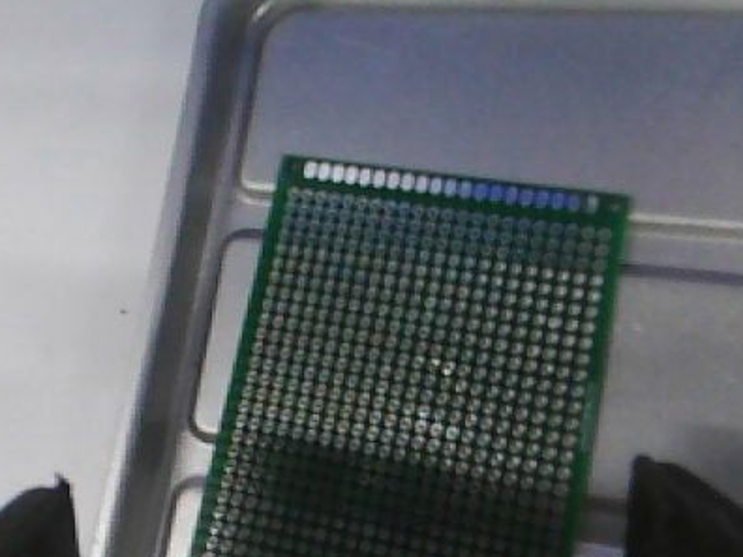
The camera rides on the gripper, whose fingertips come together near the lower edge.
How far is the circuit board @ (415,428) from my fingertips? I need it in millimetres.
37 millimetres.
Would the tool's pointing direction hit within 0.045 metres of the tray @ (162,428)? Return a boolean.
True
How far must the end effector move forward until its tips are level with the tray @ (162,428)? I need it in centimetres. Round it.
4 centimetres.
